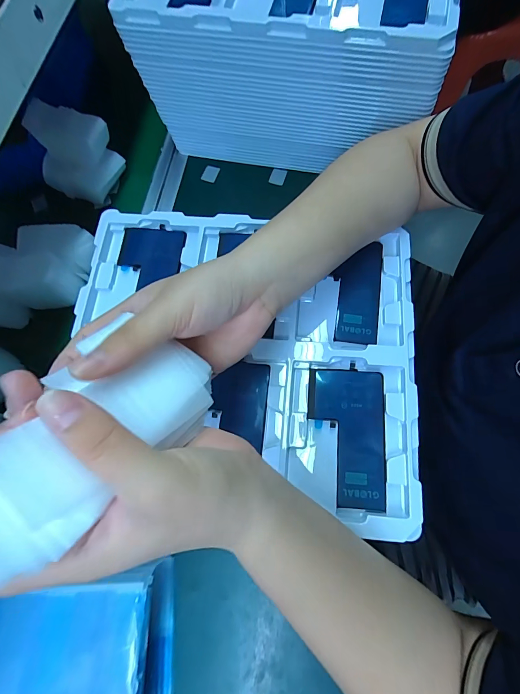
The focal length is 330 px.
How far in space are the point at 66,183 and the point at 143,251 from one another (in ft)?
0.64

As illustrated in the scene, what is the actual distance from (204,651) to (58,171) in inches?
21.61

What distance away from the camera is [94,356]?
17.2cm

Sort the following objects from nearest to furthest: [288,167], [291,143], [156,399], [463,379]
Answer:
1. [156,399]
2. [463,379]
3. [291,143]
4. [288,167]

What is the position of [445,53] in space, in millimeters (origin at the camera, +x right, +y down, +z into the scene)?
(161, -254, 248)

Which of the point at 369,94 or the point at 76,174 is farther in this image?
the point at 76,174

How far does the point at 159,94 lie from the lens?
37.9 centimetres

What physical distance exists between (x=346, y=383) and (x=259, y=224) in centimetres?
18.4

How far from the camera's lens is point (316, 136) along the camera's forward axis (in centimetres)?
36.9

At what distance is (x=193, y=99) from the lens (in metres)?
0.37

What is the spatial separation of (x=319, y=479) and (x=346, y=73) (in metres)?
0.37

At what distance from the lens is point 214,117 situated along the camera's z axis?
1.267ft

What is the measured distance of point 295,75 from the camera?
0.31 m

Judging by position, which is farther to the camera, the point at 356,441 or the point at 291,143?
the point at 291,143

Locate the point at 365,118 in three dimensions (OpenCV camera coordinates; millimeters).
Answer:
(117, -250, 329)

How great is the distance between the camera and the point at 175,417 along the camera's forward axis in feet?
0.62

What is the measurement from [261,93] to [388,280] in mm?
244

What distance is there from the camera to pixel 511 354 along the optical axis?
20.8 cm

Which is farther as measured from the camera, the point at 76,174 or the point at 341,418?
the point at 76,174

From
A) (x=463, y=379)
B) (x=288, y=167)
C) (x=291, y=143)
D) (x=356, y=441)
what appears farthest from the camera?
(x=288, y=167)

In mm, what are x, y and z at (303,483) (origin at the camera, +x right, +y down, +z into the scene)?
(39, 108, 282)

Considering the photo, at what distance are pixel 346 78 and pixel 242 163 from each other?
0.621ft

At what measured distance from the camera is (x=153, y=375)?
0.638ft
